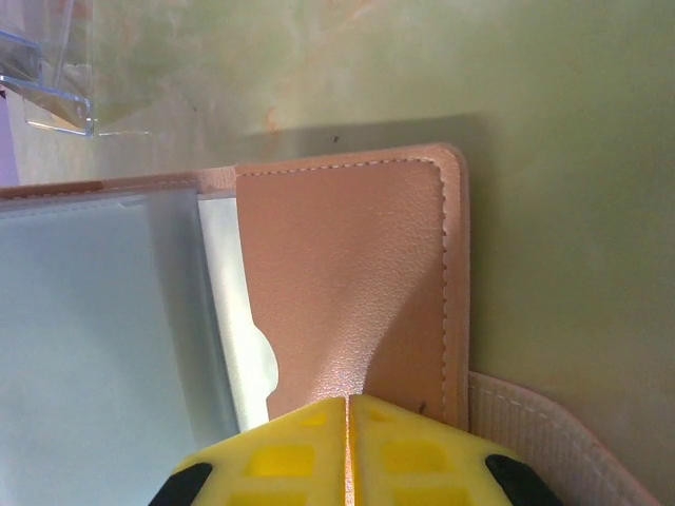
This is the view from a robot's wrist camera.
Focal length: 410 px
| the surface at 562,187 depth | 0.062 m. |
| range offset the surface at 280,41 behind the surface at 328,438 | 0.034 m. |
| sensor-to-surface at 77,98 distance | 0.231 m. |
